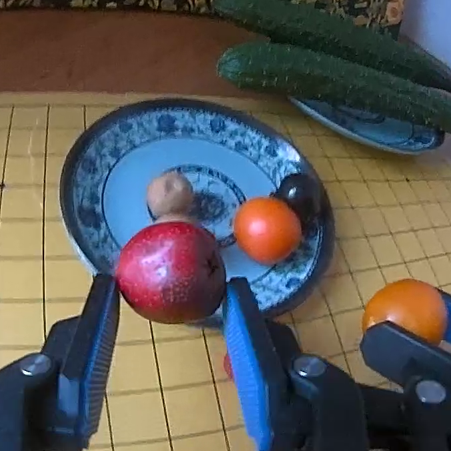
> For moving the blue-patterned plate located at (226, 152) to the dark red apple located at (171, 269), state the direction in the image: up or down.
Down.
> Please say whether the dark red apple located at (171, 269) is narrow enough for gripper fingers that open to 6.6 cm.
Yes.
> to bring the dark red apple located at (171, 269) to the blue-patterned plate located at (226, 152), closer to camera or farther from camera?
Farther.
